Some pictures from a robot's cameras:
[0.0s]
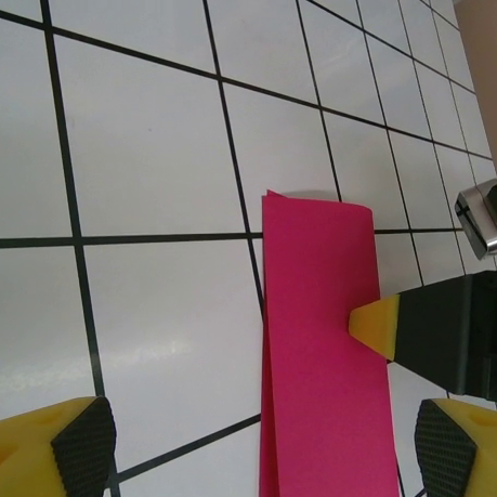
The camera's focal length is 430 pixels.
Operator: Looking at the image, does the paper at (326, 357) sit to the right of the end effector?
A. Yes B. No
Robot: A
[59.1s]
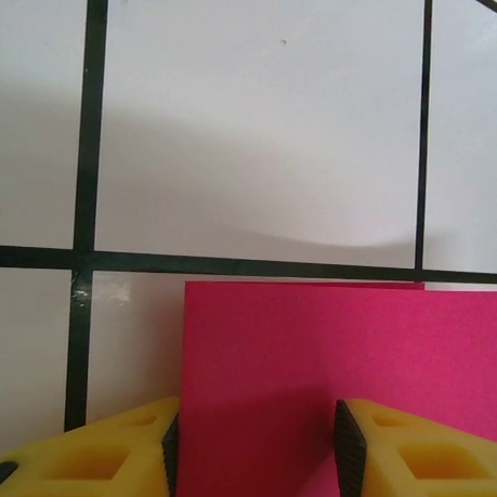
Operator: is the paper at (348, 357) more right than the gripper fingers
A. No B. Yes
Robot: B
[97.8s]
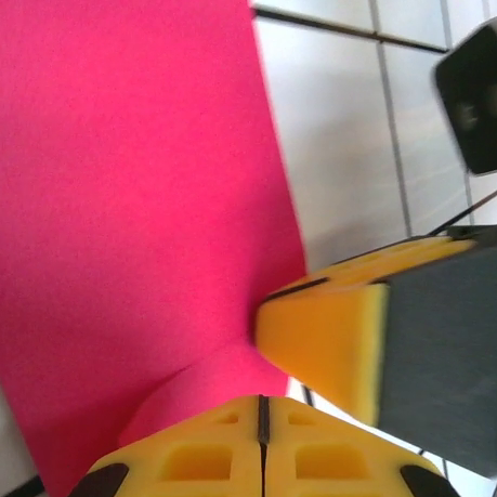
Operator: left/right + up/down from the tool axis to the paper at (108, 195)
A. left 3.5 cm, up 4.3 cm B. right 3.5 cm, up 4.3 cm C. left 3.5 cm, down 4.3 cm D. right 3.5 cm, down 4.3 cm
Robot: A
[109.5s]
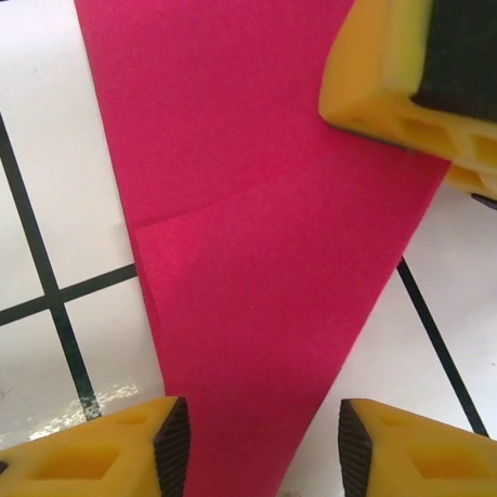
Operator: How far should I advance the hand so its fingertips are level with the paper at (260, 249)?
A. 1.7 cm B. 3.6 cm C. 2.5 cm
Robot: B
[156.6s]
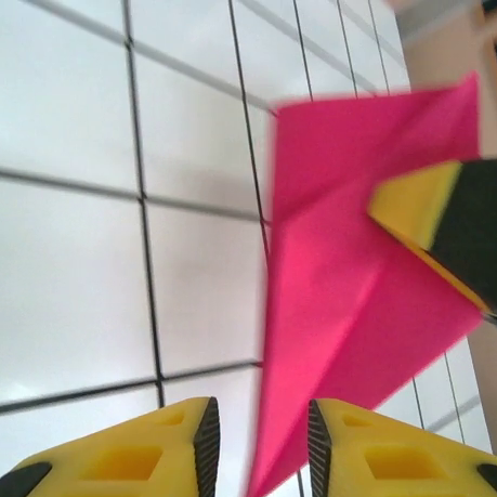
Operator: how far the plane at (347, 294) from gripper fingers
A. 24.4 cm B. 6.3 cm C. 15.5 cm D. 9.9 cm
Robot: D
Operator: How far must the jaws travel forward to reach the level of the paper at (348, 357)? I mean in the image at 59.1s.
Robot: 0.7 cm
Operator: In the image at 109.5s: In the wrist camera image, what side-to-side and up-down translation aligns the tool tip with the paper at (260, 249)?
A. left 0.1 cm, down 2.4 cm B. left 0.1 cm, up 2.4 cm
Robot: B
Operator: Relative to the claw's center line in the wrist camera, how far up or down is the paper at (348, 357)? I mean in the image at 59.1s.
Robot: Up 1.1 cm
